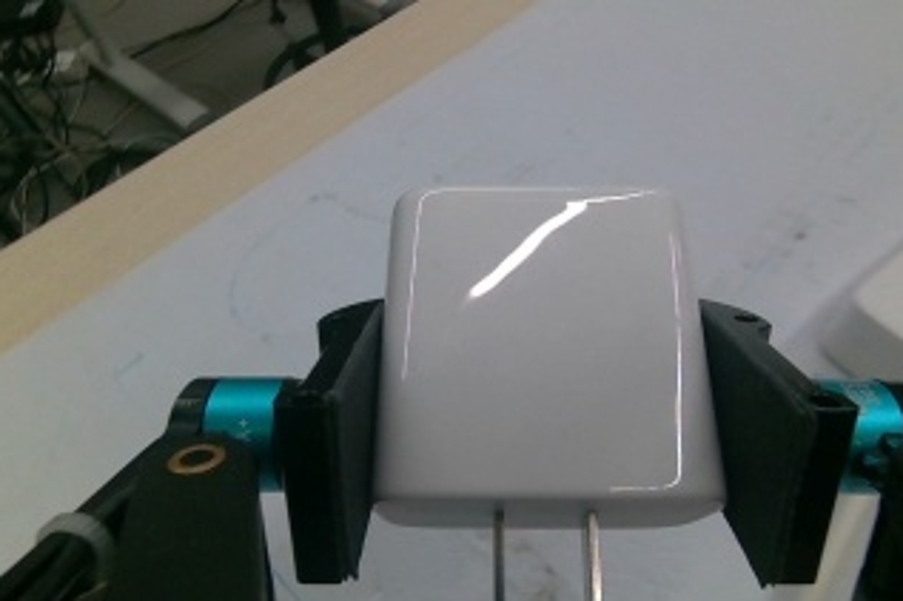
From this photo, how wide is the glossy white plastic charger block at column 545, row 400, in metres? 0.050 metres
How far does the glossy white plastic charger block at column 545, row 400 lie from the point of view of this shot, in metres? 0.092 metres
